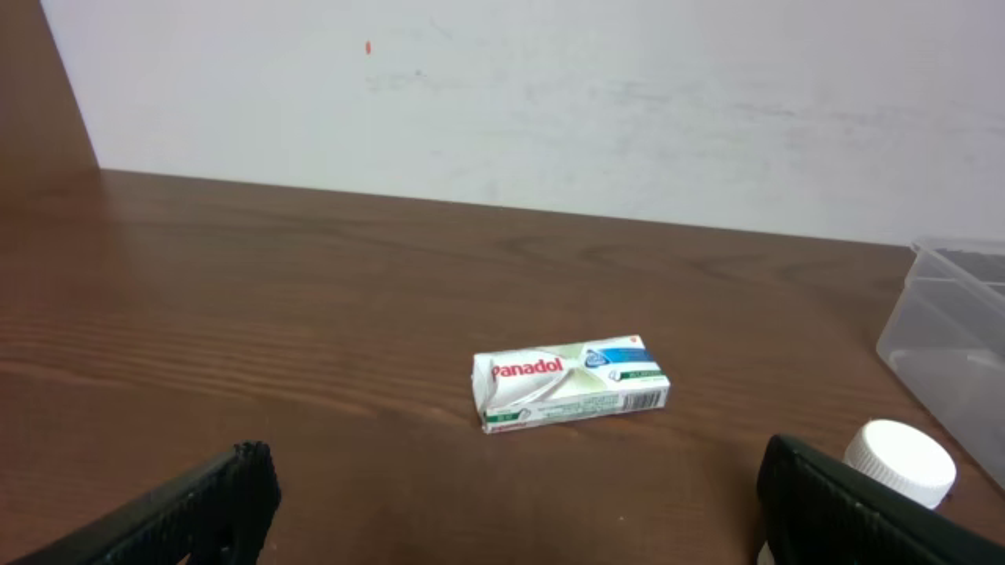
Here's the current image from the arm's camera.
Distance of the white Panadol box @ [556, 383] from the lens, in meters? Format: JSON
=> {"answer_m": 0.320}
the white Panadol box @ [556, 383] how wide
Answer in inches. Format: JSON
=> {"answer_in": 1.9}
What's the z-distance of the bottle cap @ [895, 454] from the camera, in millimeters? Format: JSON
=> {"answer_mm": 180}
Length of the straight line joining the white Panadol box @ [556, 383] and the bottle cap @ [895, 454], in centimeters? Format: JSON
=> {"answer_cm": 17.7}
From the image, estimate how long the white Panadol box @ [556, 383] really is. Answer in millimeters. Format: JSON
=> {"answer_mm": 121}
